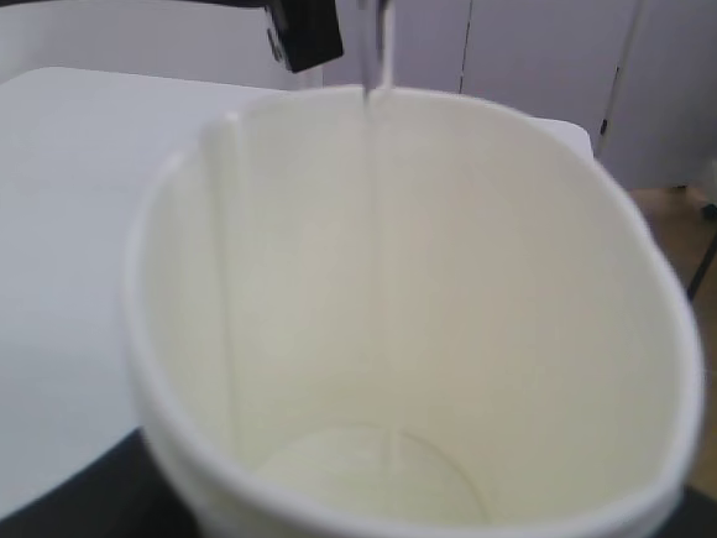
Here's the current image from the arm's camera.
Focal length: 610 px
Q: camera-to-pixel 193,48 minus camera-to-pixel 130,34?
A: 15.4 cm
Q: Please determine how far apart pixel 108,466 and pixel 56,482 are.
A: 21.4 cm
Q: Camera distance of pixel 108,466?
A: 8.3 cm
